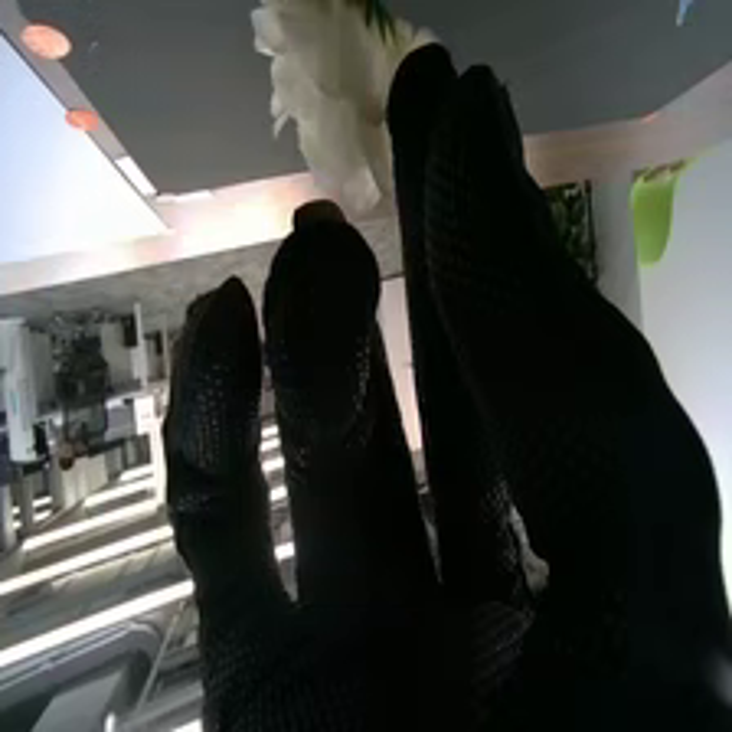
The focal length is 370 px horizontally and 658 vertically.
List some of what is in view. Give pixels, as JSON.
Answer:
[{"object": "white flower", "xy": [321, 99]}]

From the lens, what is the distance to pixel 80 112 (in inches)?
6.39
